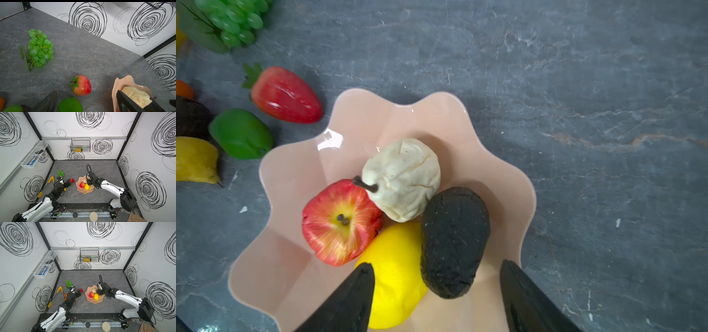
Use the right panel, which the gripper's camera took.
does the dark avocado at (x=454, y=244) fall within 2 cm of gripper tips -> no
